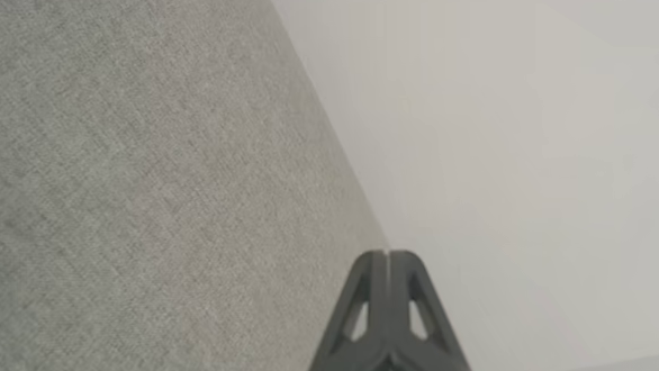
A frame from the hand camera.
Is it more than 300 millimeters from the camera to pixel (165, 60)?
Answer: no
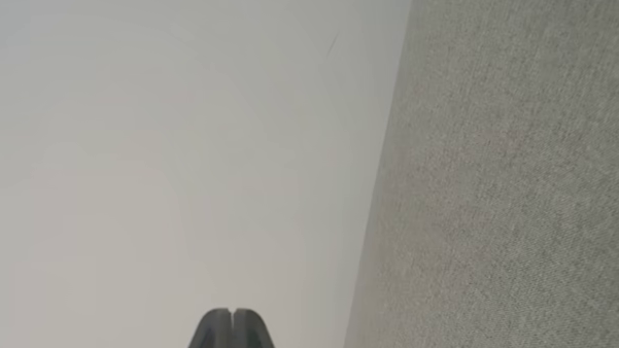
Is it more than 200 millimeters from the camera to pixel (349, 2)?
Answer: yes
